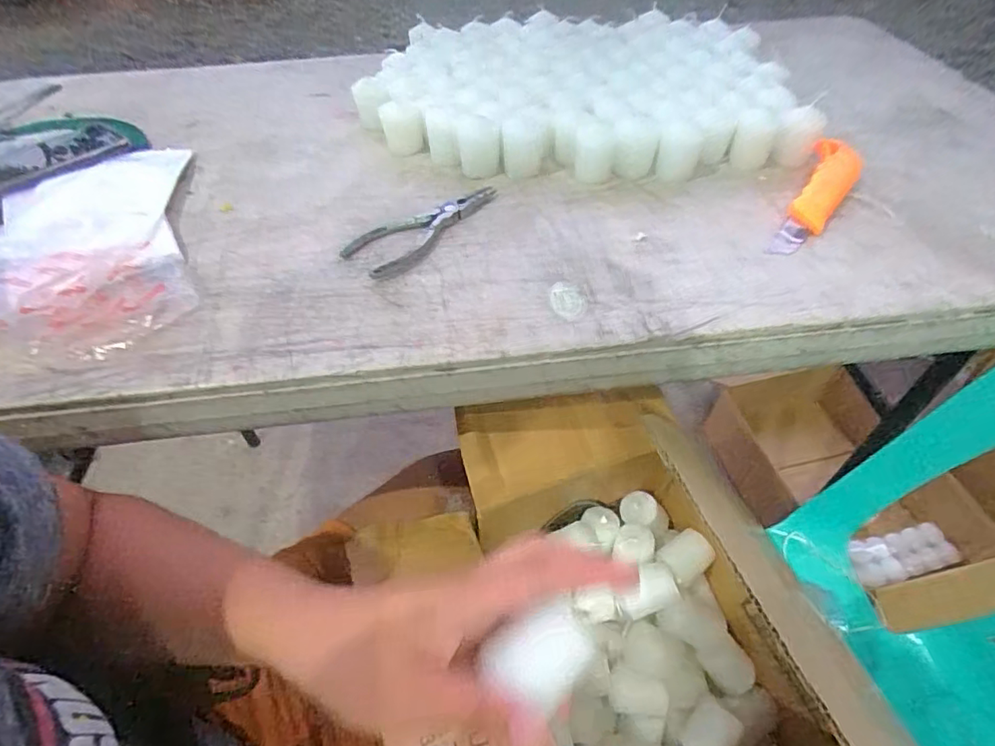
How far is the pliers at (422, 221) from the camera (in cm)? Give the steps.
Edge pixels: (339, 254), (496, 195)
True span across the line of sight ~ 13.6 cm
Apparent span = sqrt((496 - 339)**2 + (254 - 195)**2) = 168 px
Focal length ~ 540 px
Depth = focal length * true span / apparent span = 540 * 13.6 / 168 = 43.7 cm
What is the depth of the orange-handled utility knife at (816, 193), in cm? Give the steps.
Edge pixels: (840, 140), (789, 254)
True span across the line of sight ~ 10.5 cm
Apparent span = sqrt((840 - 789)**2 + (254 - 140)**2) = 125 px
Depth = focal length * true span / apparent span = 540 * 10.5 / 125 = 45.4 cm
